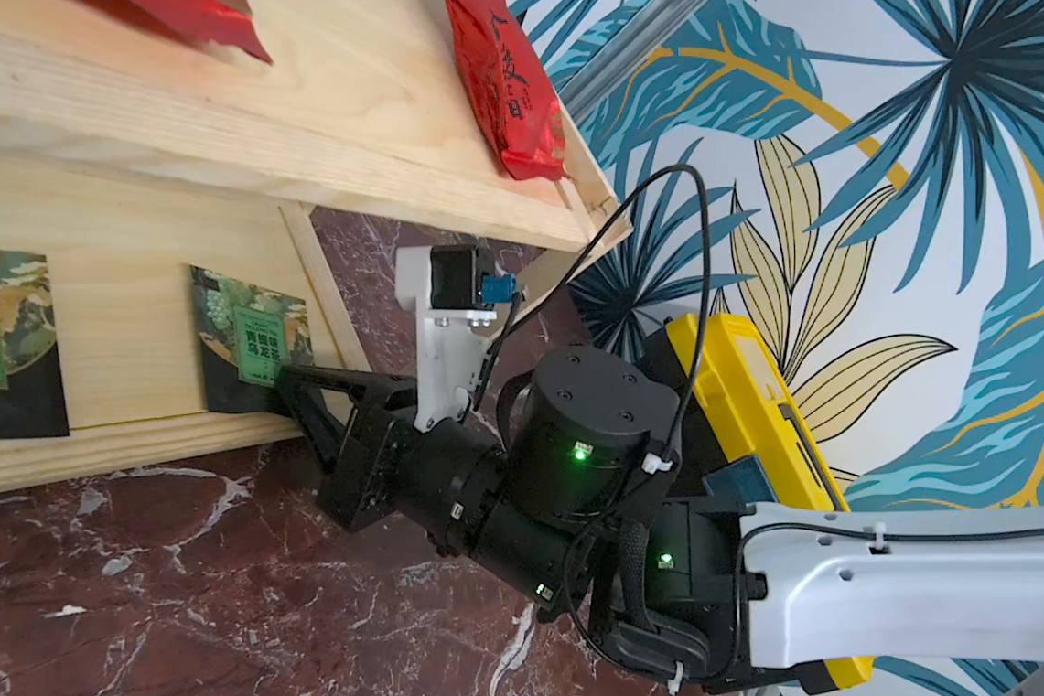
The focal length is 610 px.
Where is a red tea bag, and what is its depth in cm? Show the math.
Position in the image: (515, 103)
Endpoints: (463, 81), (533, 51)
Apparent span = √((533 − 463)² + (81 − 51)²) = 76 px
Actual span ≈ 3.5 cm
Depth = focal length × actual span ÷ apparent span = 610 × 3.5 ÷ 76 = 28.1 cm
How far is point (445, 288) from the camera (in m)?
0.313
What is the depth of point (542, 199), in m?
0.295
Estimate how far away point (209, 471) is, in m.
0.348
